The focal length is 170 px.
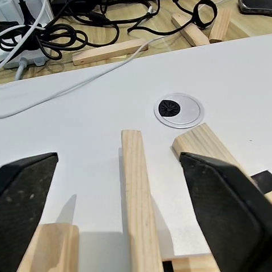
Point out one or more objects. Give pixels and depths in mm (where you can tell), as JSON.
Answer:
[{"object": "slim stick", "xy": [136, 198], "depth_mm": 118}, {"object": "round cable grommet", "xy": [180, 110]}]

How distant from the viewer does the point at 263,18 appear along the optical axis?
0.364 metres

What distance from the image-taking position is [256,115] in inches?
8.25

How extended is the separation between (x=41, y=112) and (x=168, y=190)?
0.186 meters

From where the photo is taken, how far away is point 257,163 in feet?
0.572

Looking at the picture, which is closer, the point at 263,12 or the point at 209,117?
the point at 209,117

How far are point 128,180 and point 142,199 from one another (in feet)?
0.056

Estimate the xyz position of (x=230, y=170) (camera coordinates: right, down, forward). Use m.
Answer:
(0.037, 0.014, 0.071)

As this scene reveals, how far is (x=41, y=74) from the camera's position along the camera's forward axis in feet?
0.937

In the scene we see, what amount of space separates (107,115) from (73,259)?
15.3 cm

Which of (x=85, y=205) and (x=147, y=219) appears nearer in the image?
(x=147, y=219)

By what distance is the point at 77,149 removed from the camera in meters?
0.187

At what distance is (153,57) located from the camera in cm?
28.5

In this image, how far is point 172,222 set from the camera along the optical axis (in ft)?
0.470

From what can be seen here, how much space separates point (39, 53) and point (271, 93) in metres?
0.350

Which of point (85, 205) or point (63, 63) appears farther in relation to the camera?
point (63, 63)

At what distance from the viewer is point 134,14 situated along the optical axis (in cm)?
40.7

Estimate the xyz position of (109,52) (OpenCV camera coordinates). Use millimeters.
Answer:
(-47, -142, 300)
